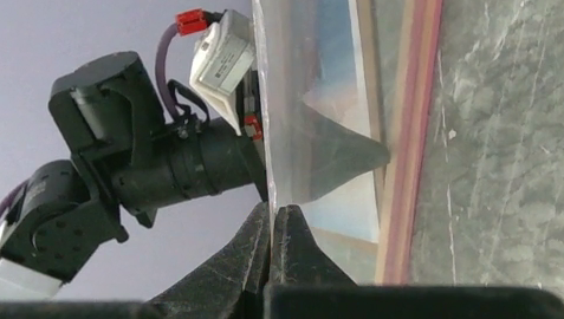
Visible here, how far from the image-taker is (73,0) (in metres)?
0.786

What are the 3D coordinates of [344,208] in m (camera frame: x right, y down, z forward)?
(0.068, 0.053, 0.551)

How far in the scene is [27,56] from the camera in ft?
2.527

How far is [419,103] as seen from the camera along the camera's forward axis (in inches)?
15.47

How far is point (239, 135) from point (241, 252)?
265mm

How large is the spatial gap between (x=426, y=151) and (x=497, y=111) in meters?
0.088

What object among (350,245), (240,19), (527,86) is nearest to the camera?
(527,86)

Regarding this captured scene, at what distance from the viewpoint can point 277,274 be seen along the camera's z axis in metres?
0.090

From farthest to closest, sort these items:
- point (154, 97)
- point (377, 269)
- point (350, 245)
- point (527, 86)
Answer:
point (350, 245), point (377, 269), point (154, 97), point (527, 86)

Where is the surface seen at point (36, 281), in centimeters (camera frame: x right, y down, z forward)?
(-18.2, 9.1, 38.8)

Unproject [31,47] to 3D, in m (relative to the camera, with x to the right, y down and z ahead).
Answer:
(-0.373, -0.167, 0.771)

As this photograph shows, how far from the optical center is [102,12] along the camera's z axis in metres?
0.799

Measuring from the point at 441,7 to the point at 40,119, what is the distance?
634 mm

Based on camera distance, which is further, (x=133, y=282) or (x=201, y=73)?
(x=133, y=282)

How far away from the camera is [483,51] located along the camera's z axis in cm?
32.6

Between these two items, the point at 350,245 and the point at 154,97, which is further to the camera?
the point at 350,245

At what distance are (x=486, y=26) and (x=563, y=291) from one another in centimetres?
16.6

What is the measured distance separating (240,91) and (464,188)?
0.170 metres

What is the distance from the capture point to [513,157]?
308mm

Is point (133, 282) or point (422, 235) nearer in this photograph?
point (422, 235)

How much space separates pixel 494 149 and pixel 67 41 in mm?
676

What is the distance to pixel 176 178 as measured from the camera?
382 millimetres

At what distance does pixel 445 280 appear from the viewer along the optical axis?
15.39 inches
